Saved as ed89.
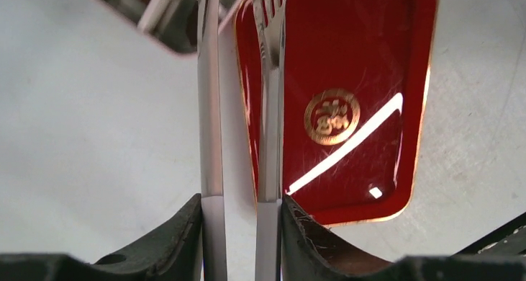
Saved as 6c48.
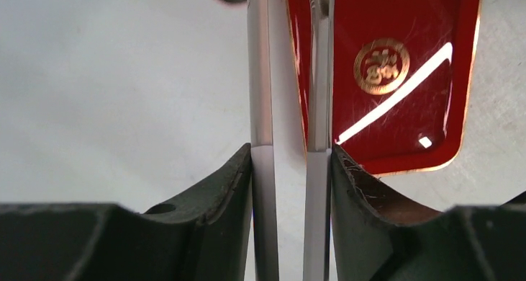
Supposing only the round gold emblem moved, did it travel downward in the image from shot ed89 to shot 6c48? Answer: no
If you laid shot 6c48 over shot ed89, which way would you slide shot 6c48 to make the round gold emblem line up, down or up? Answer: down
